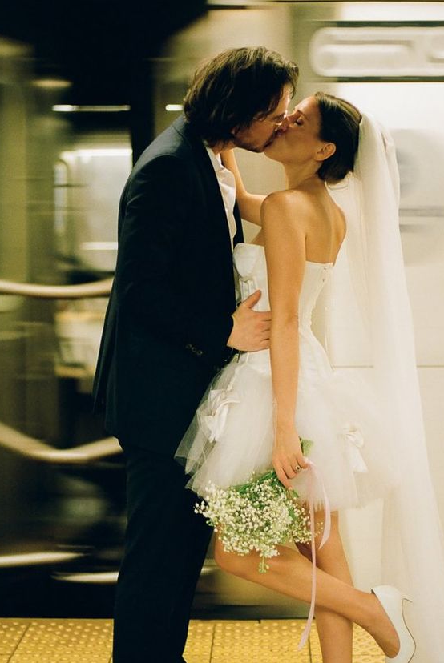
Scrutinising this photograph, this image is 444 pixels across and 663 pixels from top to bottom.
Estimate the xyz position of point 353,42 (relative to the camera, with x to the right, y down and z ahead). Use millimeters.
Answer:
(456, -998, 3536)

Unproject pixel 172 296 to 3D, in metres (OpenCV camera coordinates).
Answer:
(-0.13, -0.09, 2.67)

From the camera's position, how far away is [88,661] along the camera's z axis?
3.42 m

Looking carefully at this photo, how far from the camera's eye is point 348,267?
3.39 m

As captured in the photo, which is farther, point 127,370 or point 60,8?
point 60,8

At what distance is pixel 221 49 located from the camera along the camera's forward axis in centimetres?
360

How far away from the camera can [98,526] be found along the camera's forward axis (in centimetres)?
378

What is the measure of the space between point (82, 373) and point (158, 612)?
49.4 inches

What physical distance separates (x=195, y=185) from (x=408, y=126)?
1151 millimetres

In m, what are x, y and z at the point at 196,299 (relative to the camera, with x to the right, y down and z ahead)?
(-0.07, -0.09, 2.76)

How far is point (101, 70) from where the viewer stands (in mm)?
3645

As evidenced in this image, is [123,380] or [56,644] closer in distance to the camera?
[123,380]

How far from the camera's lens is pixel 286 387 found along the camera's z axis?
8.66 ft

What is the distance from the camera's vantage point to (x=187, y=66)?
361 centimetres

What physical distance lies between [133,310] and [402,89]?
1432 millimetres

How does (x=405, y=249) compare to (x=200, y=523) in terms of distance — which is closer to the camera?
(x=200, y=523)

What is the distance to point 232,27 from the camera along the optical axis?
358 centimetres

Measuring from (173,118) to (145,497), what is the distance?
150 cm

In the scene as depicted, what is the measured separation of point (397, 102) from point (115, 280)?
137 cm

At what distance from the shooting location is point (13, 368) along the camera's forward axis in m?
3.76

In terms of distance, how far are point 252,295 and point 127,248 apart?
39cm
